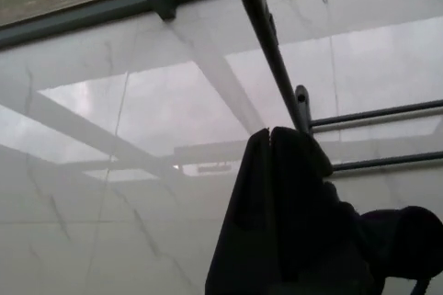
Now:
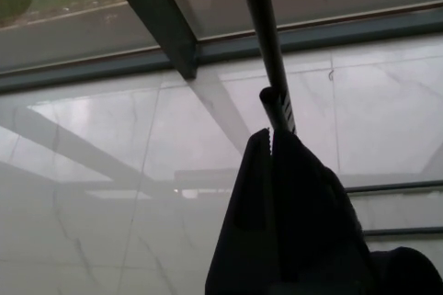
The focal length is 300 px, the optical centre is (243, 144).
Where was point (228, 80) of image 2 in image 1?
[209, 17]
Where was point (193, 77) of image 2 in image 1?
[172, 17]
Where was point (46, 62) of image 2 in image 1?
[17, 17]
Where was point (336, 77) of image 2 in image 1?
out of view
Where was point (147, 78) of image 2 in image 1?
[123, 25]
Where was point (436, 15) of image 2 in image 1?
out of view
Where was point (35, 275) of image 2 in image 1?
[1, 240]
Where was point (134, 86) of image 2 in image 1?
[110, 34]
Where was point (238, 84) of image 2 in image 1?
[219, 20]
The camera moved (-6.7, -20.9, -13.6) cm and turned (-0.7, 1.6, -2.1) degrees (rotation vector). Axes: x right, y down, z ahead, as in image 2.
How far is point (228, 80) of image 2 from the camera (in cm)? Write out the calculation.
Match in image 1: (209, 17)
Lens distortion: small
Corrected for the turn = (209, 17) rotated by (0.7, -1.6, 2.1) degrees = (205, 11)
Disparity in y = 11 - 80 = -69 px
Pixels from centre = 11 - 144 = -133 px
Depth = (focal length × move down - pixels from centre × move ahead) / disparity = (300 × (-20.9) - (-133) × (-13.6)) / (-69) = (-6270 - 1808.8) / (-69) = -8078.8 / (-69) = 117.1 cm
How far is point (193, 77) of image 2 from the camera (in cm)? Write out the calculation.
Match in image 1: (172, 17)
Lens distortion: small
Corrected for the turn = (172, 17) rotated by (0.7, -1.6, 2.1) degrees = (168, 9)
Disparity in y = 9 - 77 = -68 px
Pixels from centre = 9 - 144 = -135 px
Depth = (focal length × move down - pixels from centre × move ahead) / disparity = (300 × (-20.9) - (-135) × (-13.6)) / (-68) = (-6270 - 1836) / (-68) = -8106 / (-68) = 119.2 cm
